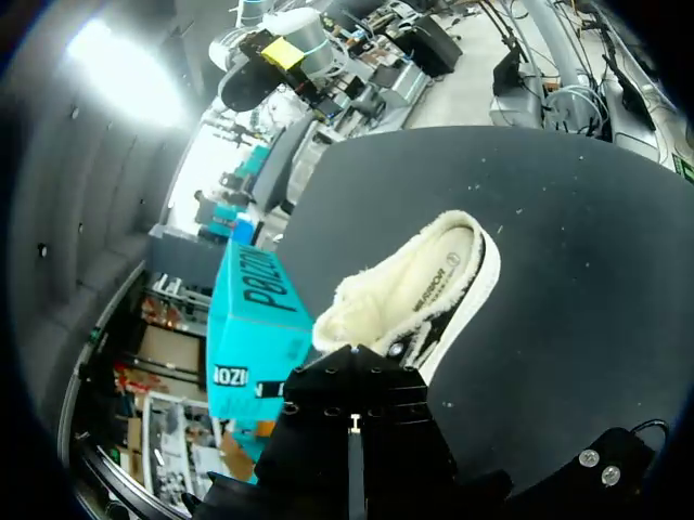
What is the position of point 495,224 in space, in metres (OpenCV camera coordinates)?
(0.139, -0.044, 0.199)

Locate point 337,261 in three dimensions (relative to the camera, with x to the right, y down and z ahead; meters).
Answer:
(-0.035, -0.012, 0.403)

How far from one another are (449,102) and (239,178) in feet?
16.269

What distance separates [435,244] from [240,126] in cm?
148.8

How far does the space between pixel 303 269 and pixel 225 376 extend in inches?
11.22

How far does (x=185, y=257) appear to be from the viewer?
1.393 meters

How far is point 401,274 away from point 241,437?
1643mm

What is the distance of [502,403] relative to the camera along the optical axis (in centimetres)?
14.1

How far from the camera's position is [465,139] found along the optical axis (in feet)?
0.819

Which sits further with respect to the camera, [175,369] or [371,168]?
[175,369]

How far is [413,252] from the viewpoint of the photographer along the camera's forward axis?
206 mm

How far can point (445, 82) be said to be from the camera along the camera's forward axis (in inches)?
54.93

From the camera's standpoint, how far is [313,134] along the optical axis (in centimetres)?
113.1

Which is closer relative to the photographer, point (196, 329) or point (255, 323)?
point (255, 323)

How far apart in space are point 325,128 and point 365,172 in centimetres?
102.3

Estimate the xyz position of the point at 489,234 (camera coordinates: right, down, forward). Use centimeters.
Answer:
(13.2, -3.4, 20.1)

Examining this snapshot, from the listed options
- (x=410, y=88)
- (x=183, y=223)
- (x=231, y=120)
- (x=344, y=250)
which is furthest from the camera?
(x=183, y=223)

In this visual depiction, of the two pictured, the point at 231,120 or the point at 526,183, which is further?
the point at 231,120

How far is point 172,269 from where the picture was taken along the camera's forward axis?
1.358m

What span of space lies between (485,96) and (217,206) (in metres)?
2.214

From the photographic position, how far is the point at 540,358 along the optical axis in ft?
0.429

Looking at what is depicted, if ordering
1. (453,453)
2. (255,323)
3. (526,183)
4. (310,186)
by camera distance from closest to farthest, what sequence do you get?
(453,453)
(526,183)
(255,323)
(310,186)

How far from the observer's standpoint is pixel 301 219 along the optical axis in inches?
23.83
